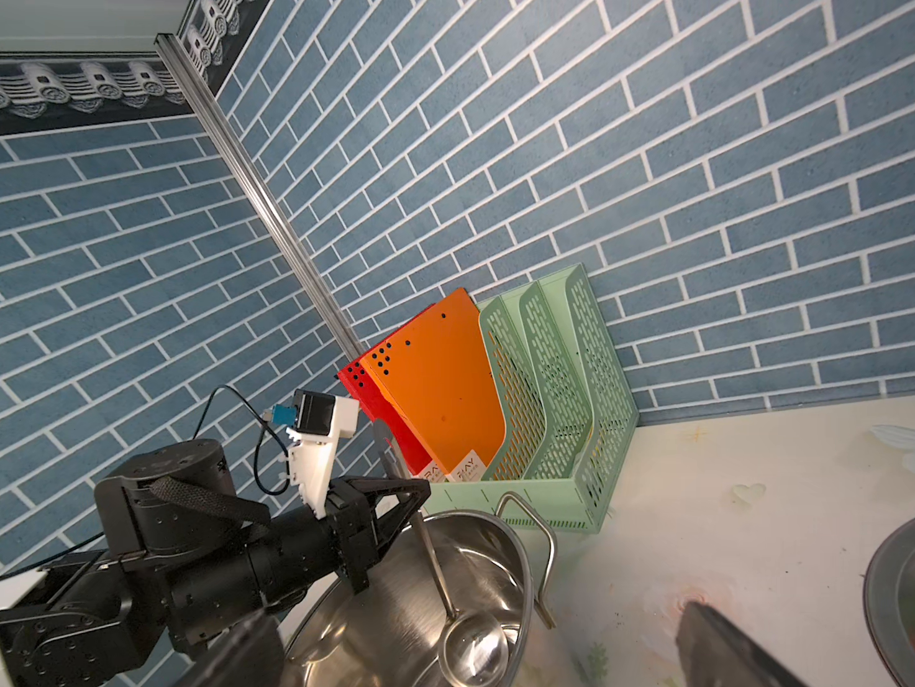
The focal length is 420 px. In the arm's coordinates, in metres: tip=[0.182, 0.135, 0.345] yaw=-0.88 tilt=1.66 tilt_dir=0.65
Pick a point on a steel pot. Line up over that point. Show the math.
Steel pot: at (377, 679)
Going straight down, the gripper lands: below the picture
Offset right in the picture ≈ -0.246 m
Offset up in the picture ≈ 0.238 m
Picture right, in the arm's axes = (cos(yaw), sin(yaw)) = (cos(-0.88), sin(-0.88)) = (0.637, -0.771)
Picture up, in the arm's axes = (-sin(yaw), cos(yaw)) = (0.771, 0.637)
Move = offset right × picture right + offset up × picture up = -0.246 × (0.637, -0.771) + 0.238 × (0.771, 0.637) = (0.027, 0.341) m
Target = tip + move = (0.182, 0.135) + (0.027, 0.341) = (0.209, 0.476) m
Distance to move = √(0.027² + 0.341²) = 0.342 m
Lined up already (within 0.02 m)? 0.342 ≥ 0.02, so no
